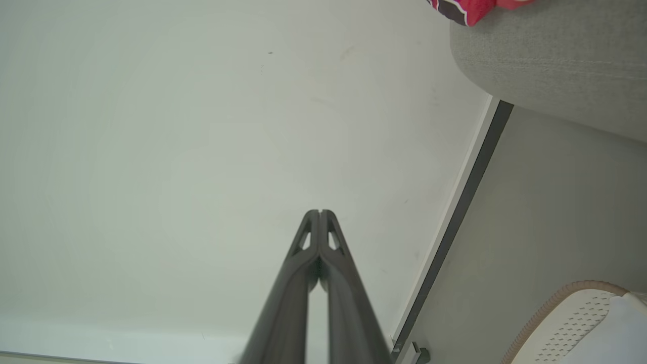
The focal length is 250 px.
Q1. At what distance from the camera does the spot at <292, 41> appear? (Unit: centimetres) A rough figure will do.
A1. 51 centimetres

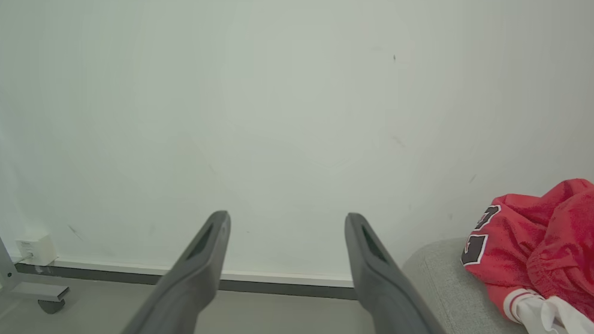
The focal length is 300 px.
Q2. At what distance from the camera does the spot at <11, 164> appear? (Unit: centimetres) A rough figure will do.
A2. 80 centimetres

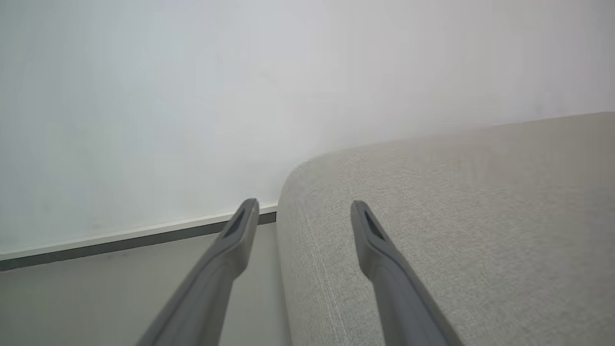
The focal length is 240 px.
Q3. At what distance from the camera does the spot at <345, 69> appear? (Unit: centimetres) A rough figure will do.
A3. 56 centimetres

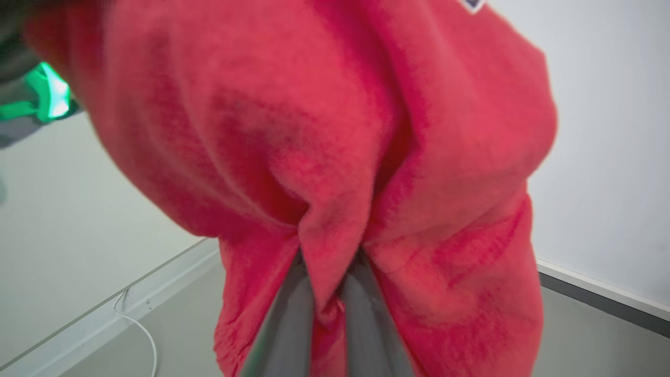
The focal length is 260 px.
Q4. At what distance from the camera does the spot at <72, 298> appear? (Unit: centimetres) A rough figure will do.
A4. 50 centimetres

